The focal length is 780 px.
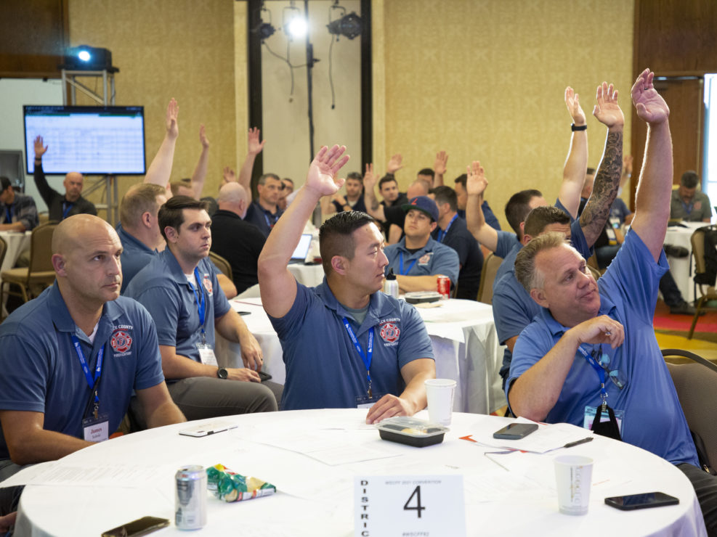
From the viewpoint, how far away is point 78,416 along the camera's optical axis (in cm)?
253

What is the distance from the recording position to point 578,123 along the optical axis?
4.11m

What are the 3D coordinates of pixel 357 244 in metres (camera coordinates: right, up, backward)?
(0.00, 0.08, -2.72)

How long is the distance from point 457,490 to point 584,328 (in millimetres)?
996

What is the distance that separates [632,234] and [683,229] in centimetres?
668

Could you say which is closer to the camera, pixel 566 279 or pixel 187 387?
pixel 566 279

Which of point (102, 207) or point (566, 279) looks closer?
point (566, 279)

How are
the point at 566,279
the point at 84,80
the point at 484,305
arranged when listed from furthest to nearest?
the point at 84,80, the point at 484,305, the point at 566,279

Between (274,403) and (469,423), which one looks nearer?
(469,423)

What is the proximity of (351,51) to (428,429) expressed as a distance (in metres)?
9.20

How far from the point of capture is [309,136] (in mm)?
10666

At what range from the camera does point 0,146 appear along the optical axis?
12007mm

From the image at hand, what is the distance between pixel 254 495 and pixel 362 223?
1.29m

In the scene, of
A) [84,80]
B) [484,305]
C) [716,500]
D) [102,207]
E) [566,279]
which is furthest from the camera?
[84,80]

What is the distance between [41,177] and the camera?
8835mm

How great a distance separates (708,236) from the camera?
279 inches

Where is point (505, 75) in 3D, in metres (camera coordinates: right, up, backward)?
(2.11, 2.77, -11.23)

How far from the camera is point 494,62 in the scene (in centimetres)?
1123

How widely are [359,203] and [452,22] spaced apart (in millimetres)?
3177

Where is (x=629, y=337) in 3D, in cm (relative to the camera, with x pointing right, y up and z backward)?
(85, -22, -245)

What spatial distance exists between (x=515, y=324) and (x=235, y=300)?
2.13 metres

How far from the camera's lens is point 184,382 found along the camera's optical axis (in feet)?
11.2

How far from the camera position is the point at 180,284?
11.5 feet
